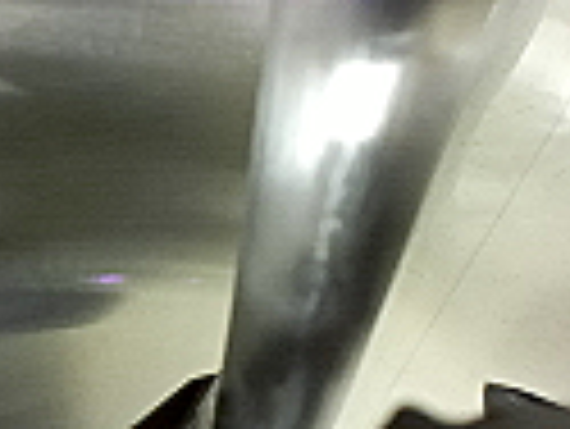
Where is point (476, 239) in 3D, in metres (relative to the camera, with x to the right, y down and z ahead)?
(0.356, 0.047, 0.761)

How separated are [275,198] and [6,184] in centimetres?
12.9

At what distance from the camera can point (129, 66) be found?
0.468 ft

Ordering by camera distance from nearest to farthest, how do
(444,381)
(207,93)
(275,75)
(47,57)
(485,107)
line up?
1. (275,75)
2. (47,57)
3. (207,93)
4. (485,107)
5. (444,381)

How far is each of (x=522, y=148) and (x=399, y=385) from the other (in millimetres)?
544

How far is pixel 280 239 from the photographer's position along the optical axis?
77 millimetres

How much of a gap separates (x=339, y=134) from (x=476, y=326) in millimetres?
857

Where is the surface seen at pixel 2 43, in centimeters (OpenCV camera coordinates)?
(-8.2, -5.0, 12.1)

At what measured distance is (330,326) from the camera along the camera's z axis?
0.084 m

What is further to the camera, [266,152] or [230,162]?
[230,162]

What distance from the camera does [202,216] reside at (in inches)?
8.16

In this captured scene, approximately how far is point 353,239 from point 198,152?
4.83 inches

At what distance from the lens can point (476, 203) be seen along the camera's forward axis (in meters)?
0.739

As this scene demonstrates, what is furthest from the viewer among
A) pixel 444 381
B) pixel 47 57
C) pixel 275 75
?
pixel 444 381

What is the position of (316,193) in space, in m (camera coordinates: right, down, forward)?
(0.006, -0.004, 0.072)

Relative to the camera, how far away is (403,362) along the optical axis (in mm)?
864

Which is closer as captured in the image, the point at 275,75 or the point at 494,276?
the point at 275,75

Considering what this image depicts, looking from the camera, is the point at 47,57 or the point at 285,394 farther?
the point at 47,57

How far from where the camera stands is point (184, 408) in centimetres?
10.2

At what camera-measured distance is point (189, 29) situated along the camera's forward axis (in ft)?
0.470

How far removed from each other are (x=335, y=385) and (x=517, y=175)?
29.59 inches

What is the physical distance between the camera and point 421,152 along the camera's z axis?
0.073 m

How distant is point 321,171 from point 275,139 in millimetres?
10
